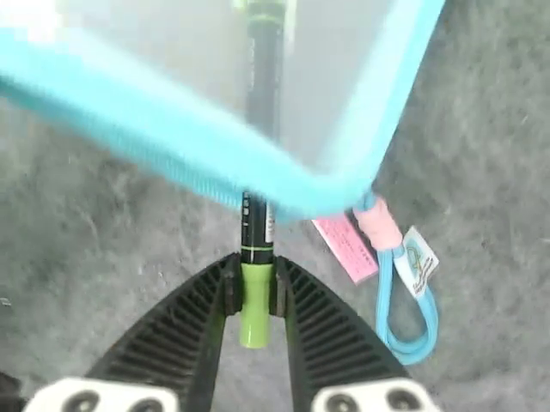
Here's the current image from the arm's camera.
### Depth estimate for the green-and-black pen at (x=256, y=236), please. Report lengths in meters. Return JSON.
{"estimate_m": 0.127}

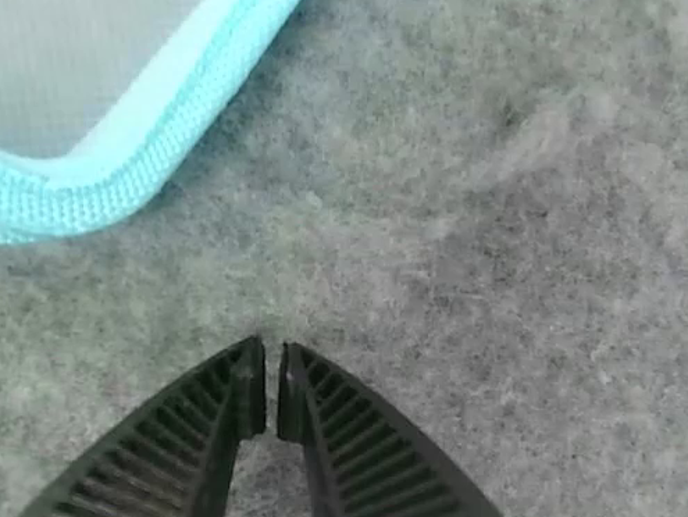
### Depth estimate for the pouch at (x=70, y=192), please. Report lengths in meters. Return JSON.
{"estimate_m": 0.110}

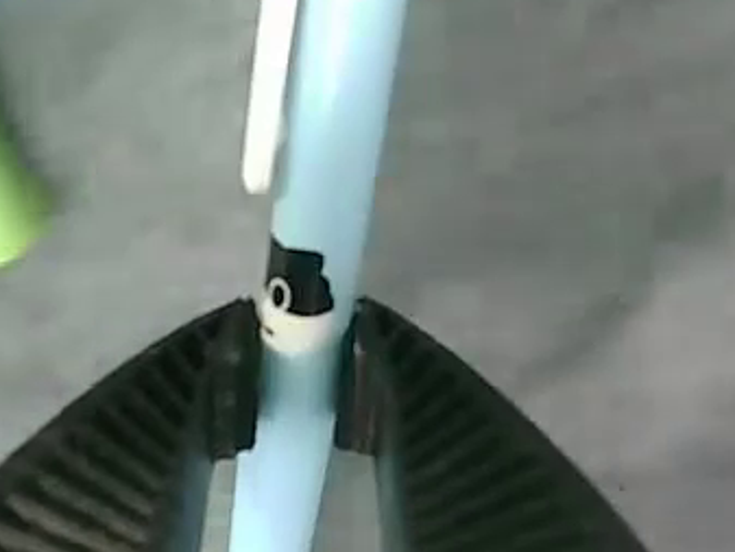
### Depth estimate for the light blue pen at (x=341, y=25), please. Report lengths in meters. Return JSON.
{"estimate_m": 0.105}

